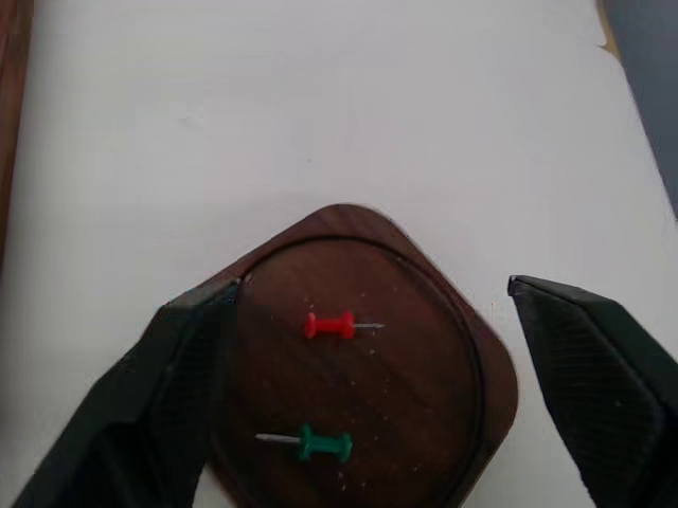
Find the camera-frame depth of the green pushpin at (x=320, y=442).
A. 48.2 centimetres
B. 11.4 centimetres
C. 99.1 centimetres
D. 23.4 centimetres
B
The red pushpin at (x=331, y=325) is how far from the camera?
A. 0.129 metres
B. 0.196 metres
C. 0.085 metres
A
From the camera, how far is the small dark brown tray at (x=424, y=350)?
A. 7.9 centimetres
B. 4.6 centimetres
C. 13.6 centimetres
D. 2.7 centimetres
C
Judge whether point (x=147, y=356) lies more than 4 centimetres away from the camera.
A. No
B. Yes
B
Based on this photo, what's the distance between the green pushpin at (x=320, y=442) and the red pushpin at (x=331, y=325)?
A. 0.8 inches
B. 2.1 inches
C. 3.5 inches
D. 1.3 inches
D
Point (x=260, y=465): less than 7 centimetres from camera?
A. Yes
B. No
B
